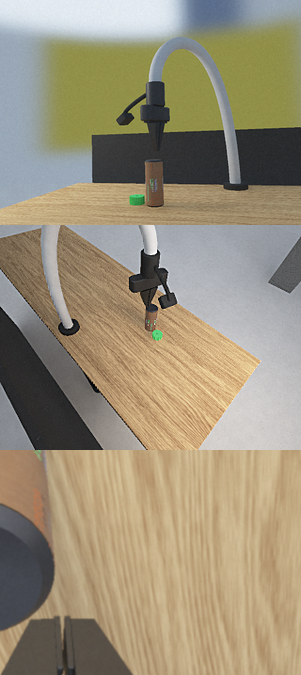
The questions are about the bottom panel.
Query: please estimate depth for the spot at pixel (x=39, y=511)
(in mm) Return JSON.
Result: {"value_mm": 157}
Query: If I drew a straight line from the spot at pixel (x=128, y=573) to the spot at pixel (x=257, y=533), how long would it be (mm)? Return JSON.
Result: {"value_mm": 79}
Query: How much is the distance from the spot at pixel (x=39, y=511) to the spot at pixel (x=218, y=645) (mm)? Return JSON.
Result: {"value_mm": 260}
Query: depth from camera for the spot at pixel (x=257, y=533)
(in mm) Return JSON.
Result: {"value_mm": 336}
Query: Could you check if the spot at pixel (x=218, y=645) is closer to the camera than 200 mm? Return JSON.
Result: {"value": false}
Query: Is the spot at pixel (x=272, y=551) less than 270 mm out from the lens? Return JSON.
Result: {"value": false}
